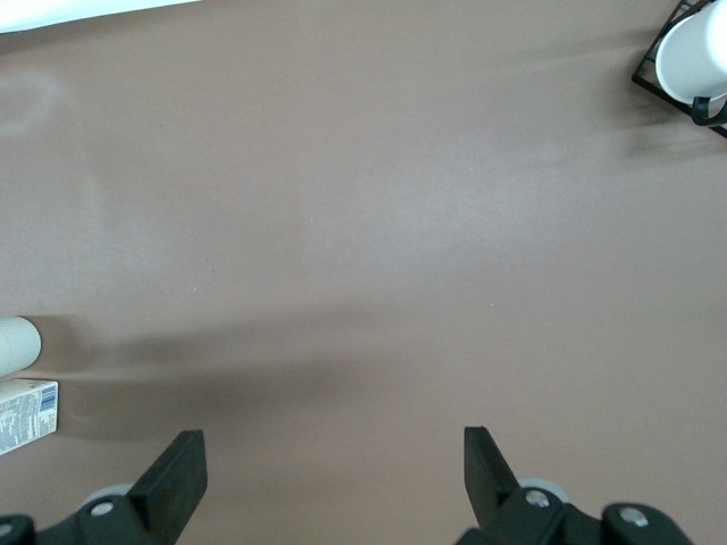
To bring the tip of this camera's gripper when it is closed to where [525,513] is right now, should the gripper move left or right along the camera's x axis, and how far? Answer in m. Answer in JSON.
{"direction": "right", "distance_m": 0.047}

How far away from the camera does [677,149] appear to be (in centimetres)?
56.3

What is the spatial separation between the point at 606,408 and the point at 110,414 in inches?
27.04

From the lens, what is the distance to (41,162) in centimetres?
61.1

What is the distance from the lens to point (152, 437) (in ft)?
2.034

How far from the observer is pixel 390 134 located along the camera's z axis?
1.913ft

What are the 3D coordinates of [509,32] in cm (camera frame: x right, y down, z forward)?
(18.6, -31.5, 56.8)

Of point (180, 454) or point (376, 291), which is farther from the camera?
point (376, 291)

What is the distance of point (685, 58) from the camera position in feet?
1.538

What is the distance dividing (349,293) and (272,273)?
109 mm

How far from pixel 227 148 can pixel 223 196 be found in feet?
0.218

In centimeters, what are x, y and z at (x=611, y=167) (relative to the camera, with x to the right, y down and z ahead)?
(32.0, -13.9, 56.9)

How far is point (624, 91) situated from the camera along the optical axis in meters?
0.563

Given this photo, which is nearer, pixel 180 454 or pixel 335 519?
pixel 180 454

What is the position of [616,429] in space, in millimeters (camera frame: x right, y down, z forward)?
(335, 208, 584)

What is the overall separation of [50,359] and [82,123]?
1.108ft

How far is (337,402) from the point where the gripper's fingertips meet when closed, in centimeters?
45.5

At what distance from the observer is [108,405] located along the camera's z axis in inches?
24.47

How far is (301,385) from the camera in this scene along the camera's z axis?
23.81 inches

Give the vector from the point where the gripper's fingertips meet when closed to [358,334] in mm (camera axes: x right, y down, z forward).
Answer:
(0, 22, 434)

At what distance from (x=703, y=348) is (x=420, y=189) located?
42.7cm

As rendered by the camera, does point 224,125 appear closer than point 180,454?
No

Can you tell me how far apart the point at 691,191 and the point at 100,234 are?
0.797m

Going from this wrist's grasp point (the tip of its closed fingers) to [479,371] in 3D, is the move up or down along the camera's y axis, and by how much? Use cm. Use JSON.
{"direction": "down", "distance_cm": 7.2}

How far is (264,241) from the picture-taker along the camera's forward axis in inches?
23.59
